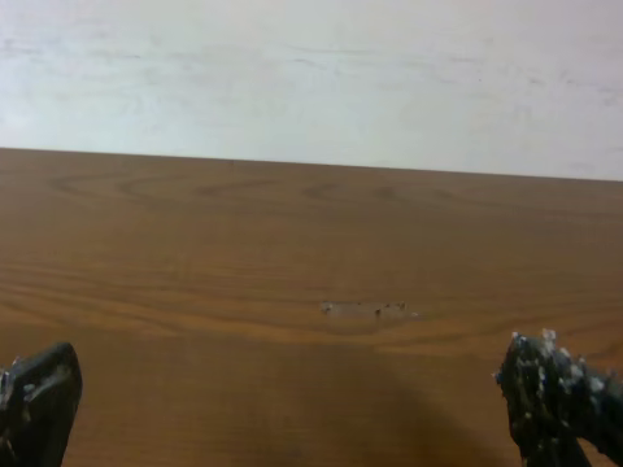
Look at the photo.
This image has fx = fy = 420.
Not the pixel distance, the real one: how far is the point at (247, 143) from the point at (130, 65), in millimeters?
183 mm
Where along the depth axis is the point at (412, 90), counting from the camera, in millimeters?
552 mm
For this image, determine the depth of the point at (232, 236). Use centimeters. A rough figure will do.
45 cm
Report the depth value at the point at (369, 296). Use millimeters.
382 mm
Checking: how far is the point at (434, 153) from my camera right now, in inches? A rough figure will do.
23 in
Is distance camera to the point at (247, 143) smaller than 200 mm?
Nope
